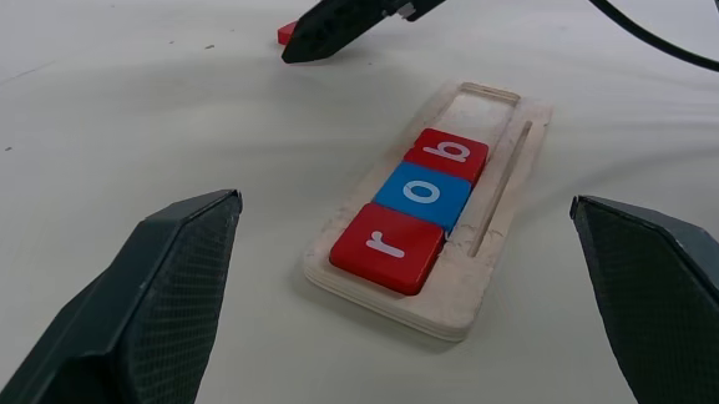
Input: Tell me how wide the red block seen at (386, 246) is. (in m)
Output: 0.035 meters
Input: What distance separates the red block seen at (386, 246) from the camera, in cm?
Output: 18.1 centimeters
